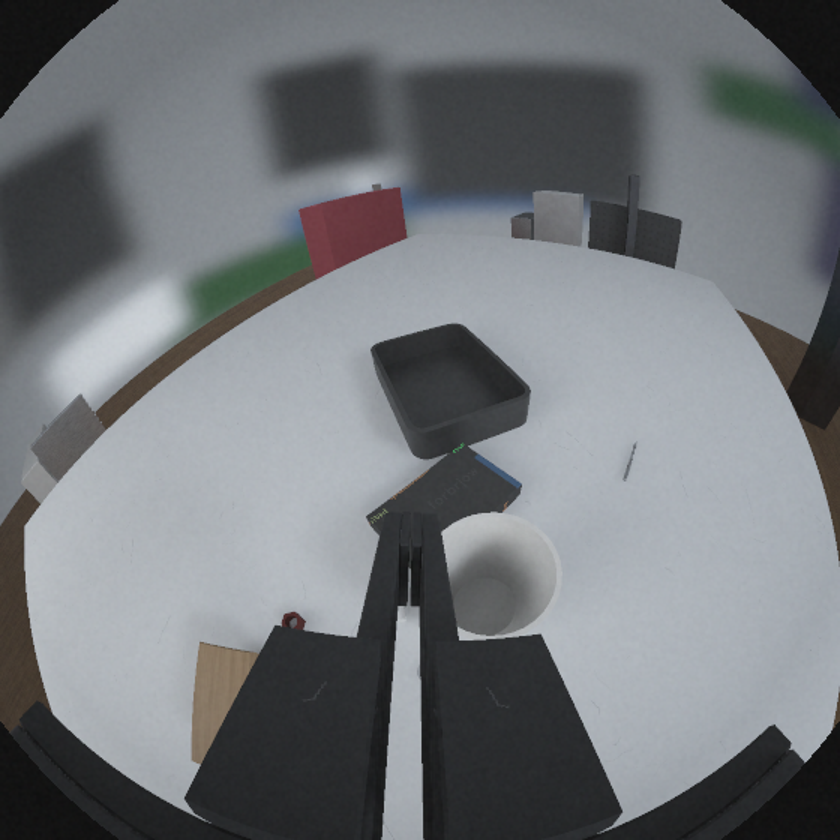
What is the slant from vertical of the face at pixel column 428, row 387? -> 90°
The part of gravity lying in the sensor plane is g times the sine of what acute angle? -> 47°
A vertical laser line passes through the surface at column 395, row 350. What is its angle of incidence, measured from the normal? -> 90°
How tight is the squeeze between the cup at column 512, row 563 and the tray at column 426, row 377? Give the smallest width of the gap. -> 121 mm
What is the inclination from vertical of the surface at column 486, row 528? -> 8°
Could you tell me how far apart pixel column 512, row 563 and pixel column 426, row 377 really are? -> 272 mm
